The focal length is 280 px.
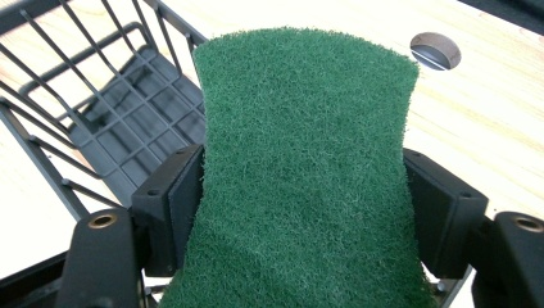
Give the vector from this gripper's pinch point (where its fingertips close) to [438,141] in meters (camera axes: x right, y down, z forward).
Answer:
(0.130, -0.017, 0.119)

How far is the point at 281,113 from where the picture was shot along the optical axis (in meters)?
0.08

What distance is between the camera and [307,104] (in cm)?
7.9

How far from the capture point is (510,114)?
0.24m

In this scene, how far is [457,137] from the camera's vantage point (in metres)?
0.23

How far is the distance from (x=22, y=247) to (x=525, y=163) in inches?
15.06

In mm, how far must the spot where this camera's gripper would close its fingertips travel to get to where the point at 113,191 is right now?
145

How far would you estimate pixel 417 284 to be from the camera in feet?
0.23

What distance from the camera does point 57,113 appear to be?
0.23 metres

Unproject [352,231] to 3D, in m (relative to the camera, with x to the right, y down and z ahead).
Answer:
(0.021, 0.020, 0.071)

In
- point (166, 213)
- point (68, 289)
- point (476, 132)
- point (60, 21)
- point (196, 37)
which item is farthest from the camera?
point (60, 21)

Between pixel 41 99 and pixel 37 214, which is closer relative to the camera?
pixel 37 214

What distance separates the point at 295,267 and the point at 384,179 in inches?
1.32

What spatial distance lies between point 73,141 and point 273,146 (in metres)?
0.20

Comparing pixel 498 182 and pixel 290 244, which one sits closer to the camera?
pixel 290 244

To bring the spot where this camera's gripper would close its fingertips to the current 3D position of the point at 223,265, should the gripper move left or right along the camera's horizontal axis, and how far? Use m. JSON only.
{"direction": "left", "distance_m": 0.021}

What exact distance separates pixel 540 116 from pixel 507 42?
8.6 centimetres

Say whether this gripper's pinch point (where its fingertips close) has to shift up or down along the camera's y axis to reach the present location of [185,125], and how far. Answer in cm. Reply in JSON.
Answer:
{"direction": "up", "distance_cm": 2.7}

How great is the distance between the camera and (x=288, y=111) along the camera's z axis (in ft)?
0.26

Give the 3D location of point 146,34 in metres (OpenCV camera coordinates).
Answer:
(-0.091, -0.087, 0.202)

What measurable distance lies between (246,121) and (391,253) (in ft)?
0.17

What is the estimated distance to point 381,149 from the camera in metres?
0.08

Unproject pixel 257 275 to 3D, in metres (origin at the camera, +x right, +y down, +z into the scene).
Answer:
(-0.003, 0.030, 0.068)

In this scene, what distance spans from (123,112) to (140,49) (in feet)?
0.17

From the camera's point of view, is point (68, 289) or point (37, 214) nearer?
point (68, 289)

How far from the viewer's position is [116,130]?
0.661 ft

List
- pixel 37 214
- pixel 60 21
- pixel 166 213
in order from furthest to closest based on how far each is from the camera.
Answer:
pixel 60 21
pixel 37 214
pixel 166 213
